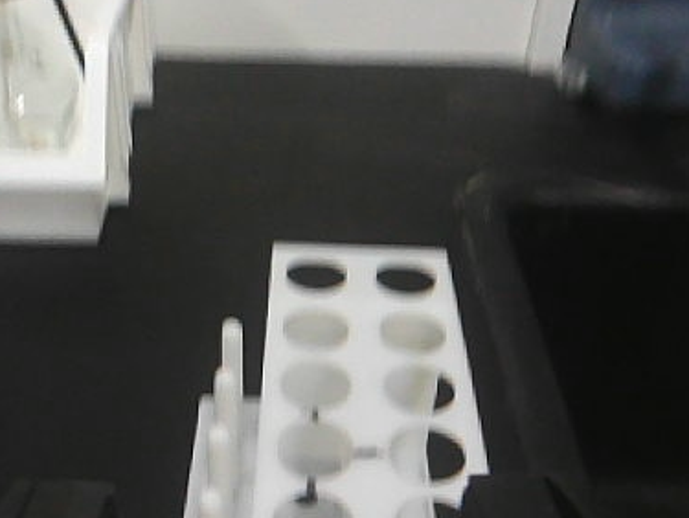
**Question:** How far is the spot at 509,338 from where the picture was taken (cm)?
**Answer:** The spot at 509,338 is at a depth of 46.9 cm.

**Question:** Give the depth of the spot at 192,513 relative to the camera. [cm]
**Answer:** The spot at 192,513 appears at a camera distance of 36.3 cm.

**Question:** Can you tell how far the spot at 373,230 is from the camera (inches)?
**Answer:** The spot at 373,230 appears at a camera distance of 21.4 in.

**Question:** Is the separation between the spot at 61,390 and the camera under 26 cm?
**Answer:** Nope

